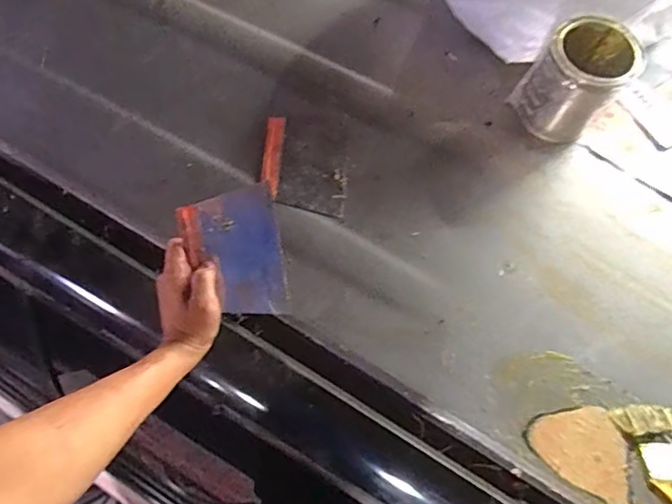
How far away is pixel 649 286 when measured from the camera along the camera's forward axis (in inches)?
24.55

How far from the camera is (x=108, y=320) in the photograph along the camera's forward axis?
26.07 inches

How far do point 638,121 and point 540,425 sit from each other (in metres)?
0.405

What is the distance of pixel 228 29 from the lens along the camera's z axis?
2.419 ft

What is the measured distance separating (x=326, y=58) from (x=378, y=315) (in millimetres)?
349

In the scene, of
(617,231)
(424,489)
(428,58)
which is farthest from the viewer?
(428,58)

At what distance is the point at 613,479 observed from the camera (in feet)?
1.828

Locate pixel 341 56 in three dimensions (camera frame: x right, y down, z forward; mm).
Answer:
(7, -258, 715)

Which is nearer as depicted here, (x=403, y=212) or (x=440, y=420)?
(x=440, y=420)

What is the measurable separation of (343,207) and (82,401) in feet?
1.160

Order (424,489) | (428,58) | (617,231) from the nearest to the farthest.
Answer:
1. (424,489)
2. (617,231)
3. (428,58)

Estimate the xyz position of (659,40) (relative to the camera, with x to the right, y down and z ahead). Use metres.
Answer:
(0.415, -0.272, 0.717)

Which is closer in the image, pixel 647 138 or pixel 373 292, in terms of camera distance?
pixel 373 292

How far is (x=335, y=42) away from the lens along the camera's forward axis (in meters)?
0.726

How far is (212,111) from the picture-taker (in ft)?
2.304

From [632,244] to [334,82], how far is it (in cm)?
40.6

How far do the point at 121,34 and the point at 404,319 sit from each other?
571 mm

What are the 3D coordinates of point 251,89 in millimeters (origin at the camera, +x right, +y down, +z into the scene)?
(-112, -215, 708)

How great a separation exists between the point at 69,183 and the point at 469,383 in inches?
21.35

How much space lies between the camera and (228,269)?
1.906ft

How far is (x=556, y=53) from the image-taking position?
0.604 meters

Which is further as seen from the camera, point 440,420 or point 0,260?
point 0,260

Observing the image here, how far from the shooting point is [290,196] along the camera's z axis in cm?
65.7
